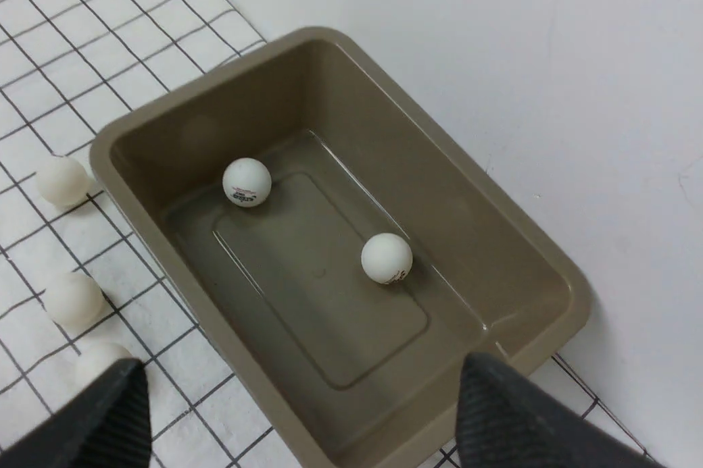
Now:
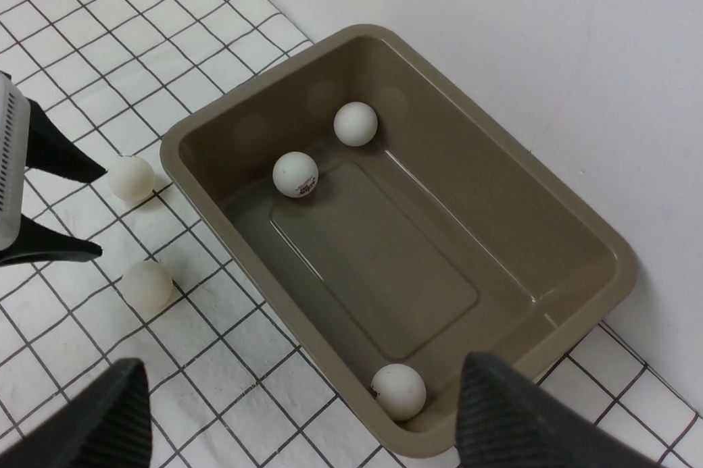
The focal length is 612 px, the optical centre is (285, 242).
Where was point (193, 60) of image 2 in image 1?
[142, 54]
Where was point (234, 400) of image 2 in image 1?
[165, 427]
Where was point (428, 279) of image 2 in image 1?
[378, 300]
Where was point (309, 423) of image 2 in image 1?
[244, 454]
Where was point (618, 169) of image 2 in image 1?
[575, 196]
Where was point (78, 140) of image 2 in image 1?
[6, 136]
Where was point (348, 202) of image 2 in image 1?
[298, 214]
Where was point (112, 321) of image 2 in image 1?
[34, 337]
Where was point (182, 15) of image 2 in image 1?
[129, 8]
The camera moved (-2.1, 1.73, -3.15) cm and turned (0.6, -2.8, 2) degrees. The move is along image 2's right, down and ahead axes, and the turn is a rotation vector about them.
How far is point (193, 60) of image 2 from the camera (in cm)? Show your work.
Same point in image 1: (142, 54)
Lens distortion: small
Without the rotation = (142, 54) rotated by (-0.6, 2.8, -2) degrees = (167, 67)
Shift in x = 167 - 193 = -26 px
Pixels from centre = 167 - 285 = -118 px
Depth = (focal length * move right - pixels from centre * move ahead) / shift = (612 * (-2.1) - (-118) * (-3.15)) / (-26) = (-1285.2 - 371.7) / (-26) = -1656.9 / (-26) = 63.7 cm
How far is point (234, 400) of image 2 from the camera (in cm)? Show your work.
Same point in image 1: (165, 427)
Lens distortion: small
Without the rotation = (165, 427) rotated by (-0.6, 2.8, -2) degrees = (202, 436)
Shift in y = 436 - 400 = 36 px
Pixels from centre = 436 - 242 = 194 px
Depth = (focal length * move down - pixels from centre * move ahead) / shift = (612 * 1.73 - 194 * (-3.15)) / 36 = (1058.76 - (-611.1)) / 36 = 1669.86 / 36 = 46.4 cm
